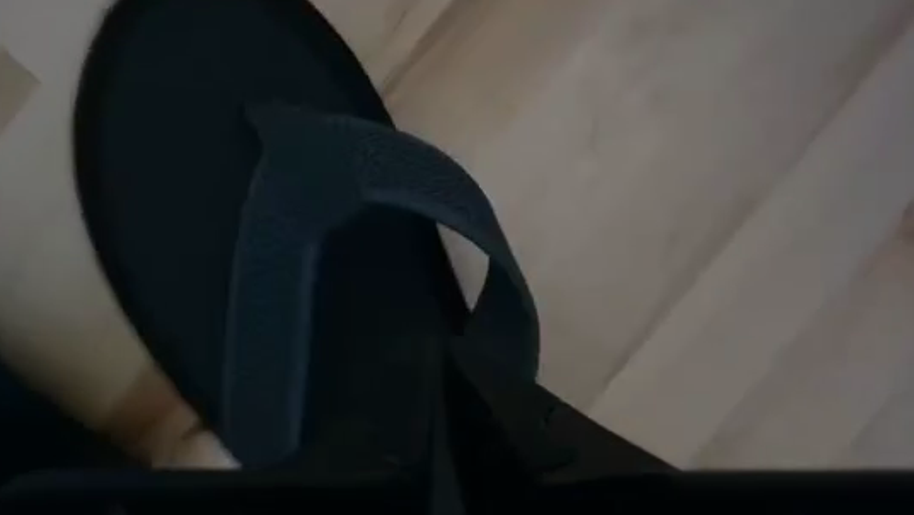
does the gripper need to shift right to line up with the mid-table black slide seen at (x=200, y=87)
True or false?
False.
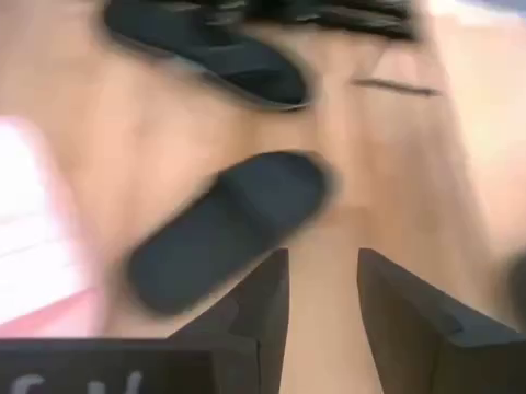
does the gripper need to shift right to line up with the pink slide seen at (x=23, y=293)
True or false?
False.
